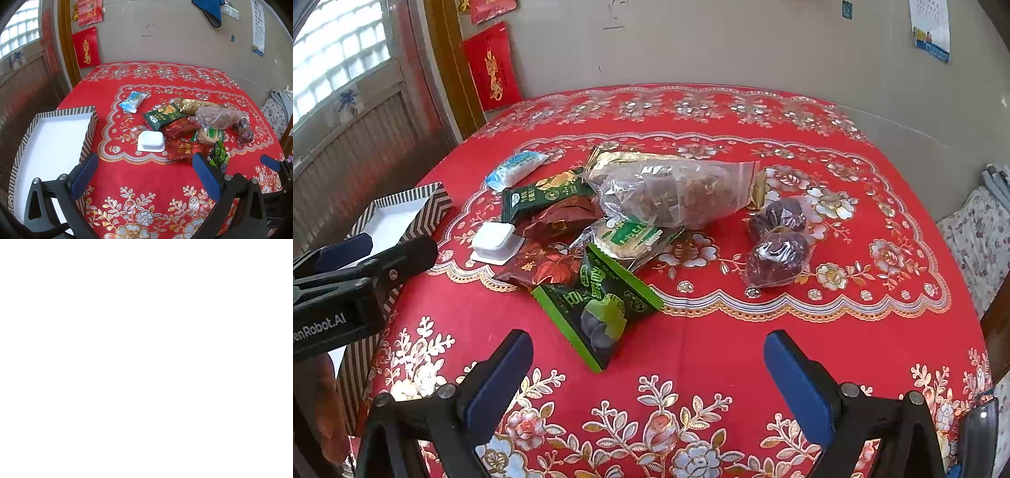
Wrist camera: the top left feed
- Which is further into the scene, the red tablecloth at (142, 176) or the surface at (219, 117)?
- the surface at (219, 117)
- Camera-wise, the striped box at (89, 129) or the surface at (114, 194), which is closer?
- the surface at (114, 194)
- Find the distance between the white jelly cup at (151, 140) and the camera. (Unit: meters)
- about 0.203 meters
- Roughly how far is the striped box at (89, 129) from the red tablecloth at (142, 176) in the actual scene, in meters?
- about 0.132 meters
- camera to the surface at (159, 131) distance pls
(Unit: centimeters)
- about 22.4 centimeters
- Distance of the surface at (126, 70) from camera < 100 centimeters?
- yep
